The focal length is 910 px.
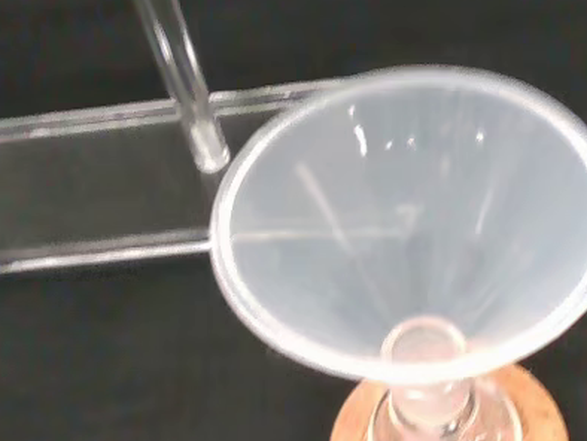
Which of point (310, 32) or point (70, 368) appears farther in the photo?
point (310, 32)

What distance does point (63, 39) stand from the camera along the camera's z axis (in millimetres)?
544

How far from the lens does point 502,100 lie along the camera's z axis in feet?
0.726

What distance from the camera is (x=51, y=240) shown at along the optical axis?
427 millimetres

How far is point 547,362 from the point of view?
0.341 metres

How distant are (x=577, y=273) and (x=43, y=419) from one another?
25.2 centimetres

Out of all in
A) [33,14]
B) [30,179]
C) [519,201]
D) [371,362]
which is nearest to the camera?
[371,362]

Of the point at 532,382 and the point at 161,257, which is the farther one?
the point at 161,257

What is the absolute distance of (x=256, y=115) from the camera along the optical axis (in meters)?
0.447

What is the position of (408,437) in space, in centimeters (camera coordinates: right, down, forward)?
(3.4, 6.5, 26.7)

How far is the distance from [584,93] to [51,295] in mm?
265

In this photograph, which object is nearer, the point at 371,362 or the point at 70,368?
the point at 371,362

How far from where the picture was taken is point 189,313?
390mm

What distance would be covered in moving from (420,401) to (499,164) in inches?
2.76

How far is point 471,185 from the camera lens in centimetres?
22.9

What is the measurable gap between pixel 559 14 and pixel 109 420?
302mm

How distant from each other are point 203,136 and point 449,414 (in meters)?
0.209

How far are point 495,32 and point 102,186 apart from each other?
215mm

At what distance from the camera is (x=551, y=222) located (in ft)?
0.686

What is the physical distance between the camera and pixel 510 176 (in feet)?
0.731

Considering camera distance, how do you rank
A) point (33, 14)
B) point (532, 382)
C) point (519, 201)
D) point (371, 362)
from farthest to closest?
point (33, 14) → point (532, 382) → point (519, 201) → point (371, 362)

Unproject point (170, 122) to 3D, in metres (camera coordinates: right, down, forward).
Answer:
(-0.060, -0.048, 0.454)

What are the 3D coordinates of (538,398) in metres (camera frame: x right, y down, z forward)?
(0.080, 0.058, 0.293)
